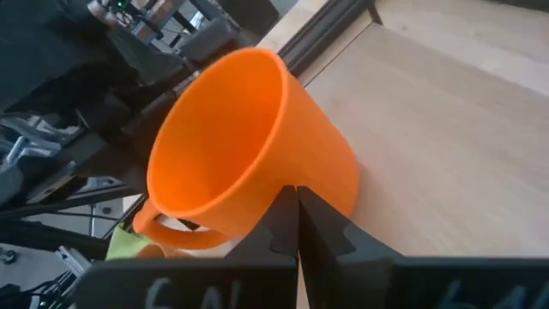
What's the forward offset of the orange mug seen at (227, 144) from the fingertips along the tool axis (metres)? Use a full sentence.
Projected onto the approach axis, the distance from the fingertips to the orange mug seen at (227, 144) comes to 0.079 m.
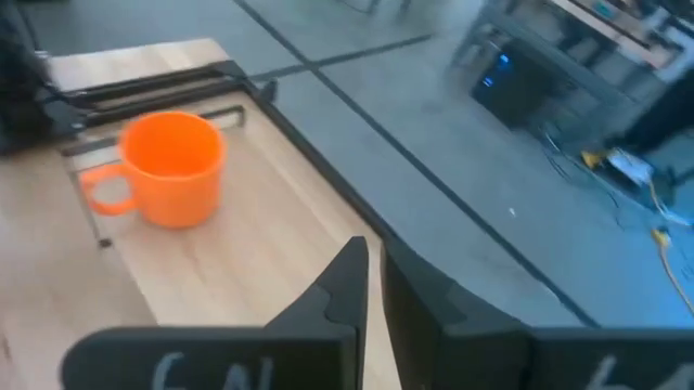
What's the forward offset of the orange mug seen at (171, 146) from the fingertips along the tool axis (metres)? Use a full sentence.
Projected onto the approach axis, the distance from the fingertips to the orange mug seen at (171, 146) comes to 0.261 m.
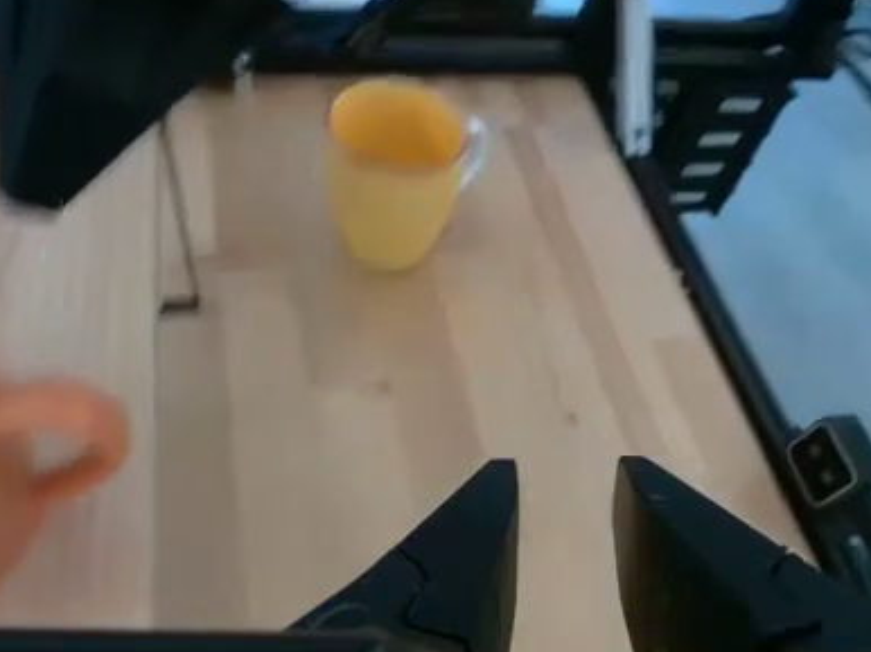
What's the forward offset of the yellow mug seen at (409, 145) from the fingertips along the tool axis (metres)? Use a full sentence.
Projected onto the approach axis, the distance from the fingertips to the yellow mug seen at (409, 145) comes to 0.402 m.
